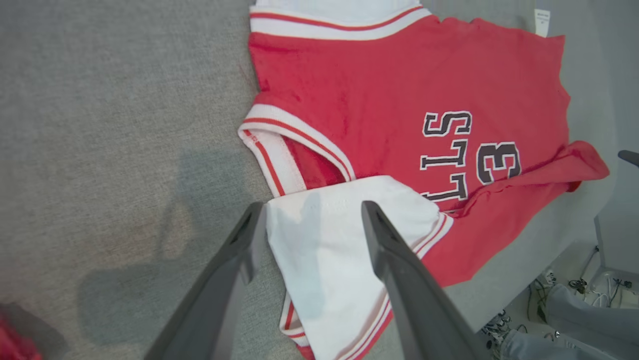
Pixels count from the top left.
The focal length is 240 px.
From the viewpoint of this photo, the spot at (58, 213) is 12.6 centimetres away.
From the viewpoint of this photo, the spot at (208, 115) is 15.5 centimetres away.
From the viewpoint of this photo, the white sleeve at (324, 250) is 16.9 centimetres away.
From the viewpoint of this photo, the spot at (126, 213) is 13.8 centimetres away.
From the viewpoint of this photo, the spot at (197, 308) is 6.1 centimetres away.
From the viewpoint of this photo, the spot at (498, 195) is 24.4 centimetres away.
